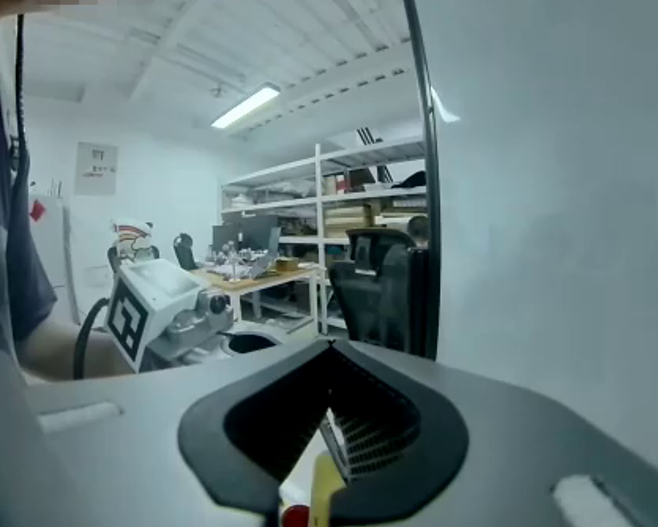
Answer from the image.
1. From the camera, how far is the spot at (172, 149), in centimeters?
Around 252.5 centimeters.
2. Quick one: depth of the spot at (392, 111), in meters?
Depth: 2.286 meters.
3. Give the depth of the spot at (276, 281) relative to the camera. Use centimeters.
About 192.0 centimeters from the camera.
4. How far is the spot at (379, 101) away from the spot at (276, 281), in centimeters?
Estimated: 222.7 centimeters.
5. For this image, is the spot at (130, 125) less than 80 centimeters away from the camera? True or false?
False
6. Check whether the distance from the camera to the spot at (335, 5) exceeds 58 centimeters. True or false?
True
